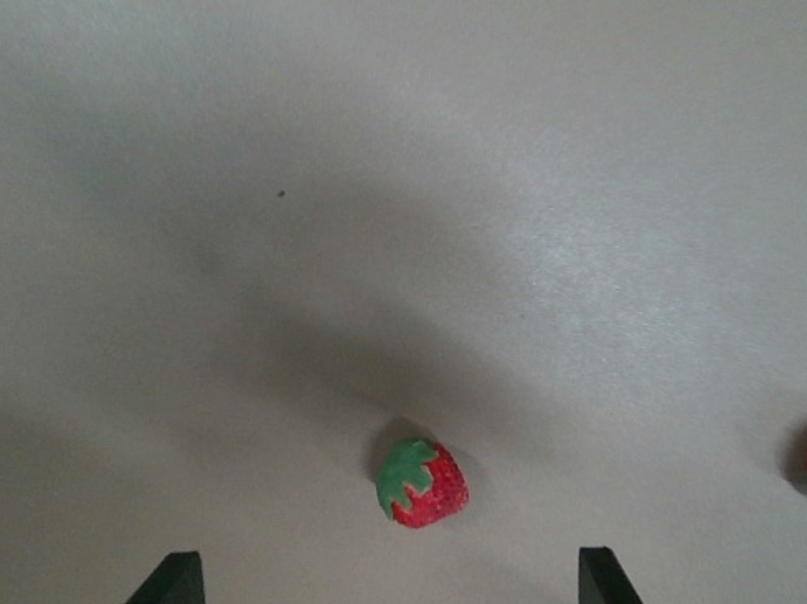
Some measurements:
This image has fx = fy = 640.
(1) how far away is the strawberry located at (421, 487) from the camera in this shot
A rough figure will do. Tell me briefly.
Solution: The camera is 22cm from the strawberry located at (421, 487).
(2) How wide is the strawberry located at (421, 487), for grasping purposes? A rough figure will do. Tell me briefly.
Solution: It's about 3cm across.
